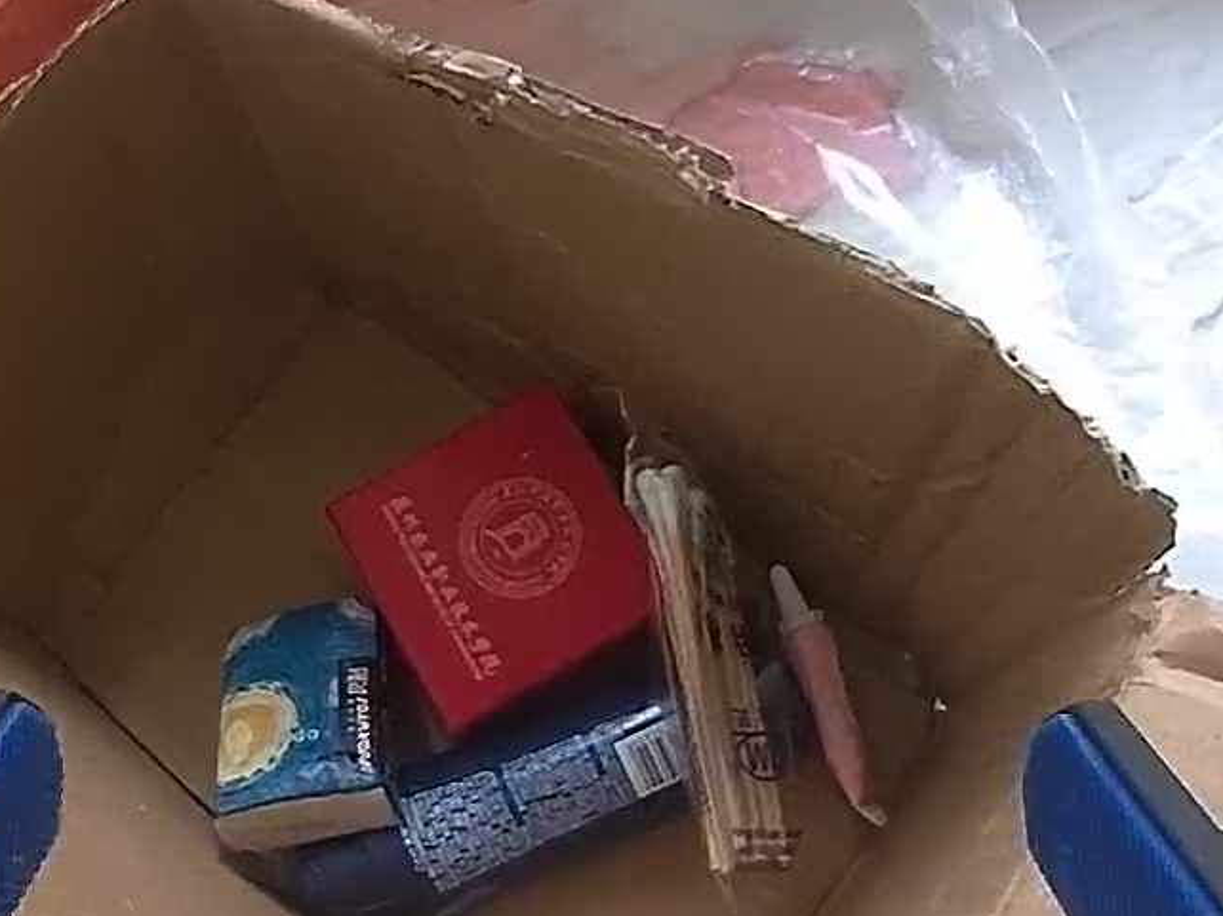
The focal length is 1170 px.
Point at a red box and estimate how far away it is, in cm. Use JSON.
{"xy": [505, 558], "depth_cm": 29.3}
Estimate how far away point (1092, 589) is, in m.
0.19
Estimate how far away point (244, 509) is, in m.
0.34
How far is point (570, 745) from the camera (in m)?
0.28
